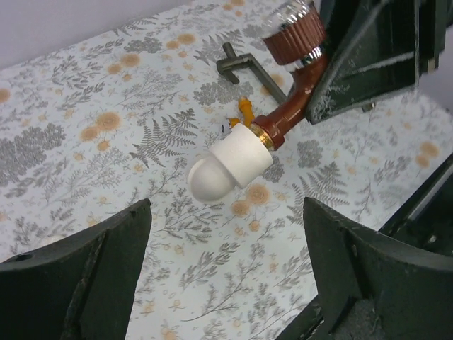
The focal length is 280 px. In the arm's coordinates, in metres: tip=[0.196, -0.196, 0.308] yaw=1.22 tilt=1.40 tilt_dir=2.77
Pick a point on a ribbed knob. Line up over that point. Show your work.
Ribbed knob: at (296, 27)
Where the gripper would land: (208, 287)
Offset right in the image ≈ 0.038 m
Offset up in the image ≈ 0.103 m
Image right, in the arm's axes = (cos(yaw), sin(yaw)) = (cos(1.22), sin(1.22)) = (0.344, 0.939)
Image up, in the arm's axes = (-sin(yaw), cos(yaw)) = (-0.939, 0.344)
Move = offset right × image right + offset up × image up = 0.038 × (0.344, 0.939) + 0.103 × (-0.939, 0.344) = (-0.084, 0.071) m
Target = tip + move = (0.196, -0.196) + (-0.084, 0.071) = (0.112, -0.125) m
Distance to move = √((-0.084)² + 0.071²) = 0.110 m
Lined up to begin with (within 0.02 m)? 0.110 ≥ 0.02, so no
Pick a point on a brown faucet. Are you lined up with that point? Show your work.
Brown faucet: at (294, 46)
Where the gripper would land: (208, 287)
Offset right in the image ≈ 0.039 m
Offset up in the image ≈ 0.097 m
Image right, in the arm's axes = (cos(yaw), sin(yaw)) = (cos(1.22), sin(1.22)) = (0.344, 0.939)
Image up, in the arm's axes = (-sin(yaw), cos(yaw)) = (-0.939, 0.344)
Move = offset right × image right + offset up × image up = 0.039 × (0.344, 0.939) + 0.097 × (-0.939, 0.344) = (-0.078, 0.070) m
Target = tip + move = (0.196, -0.196) + (-0.078, 0.070) = (0.118, -0.126) m
Distance to move = √((-0.078)² + 0.070²) = 0.105 m
Lined up (within 0.02 m)? 0.105 ≥ 0.02, so no
